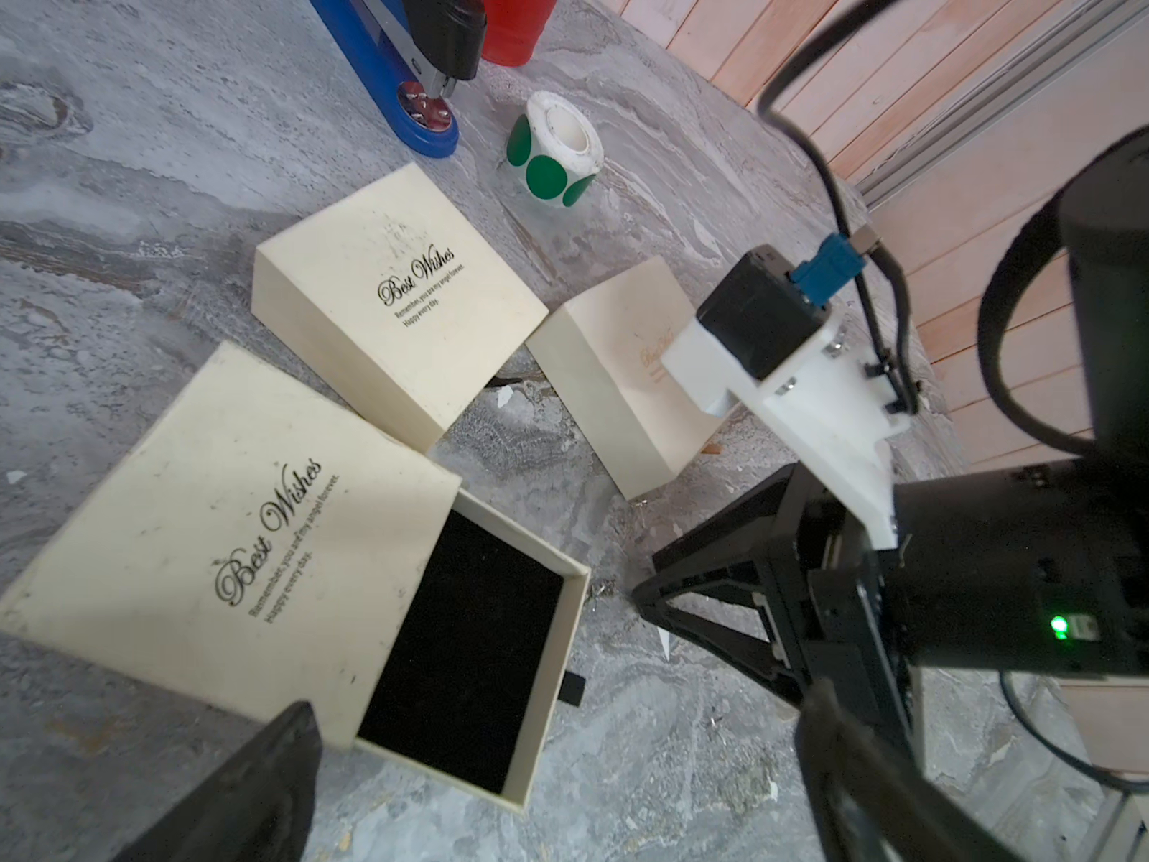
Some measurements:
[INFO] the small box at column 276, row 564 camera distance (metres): 0.125
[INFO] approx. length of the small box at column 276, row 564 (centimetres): 13.6
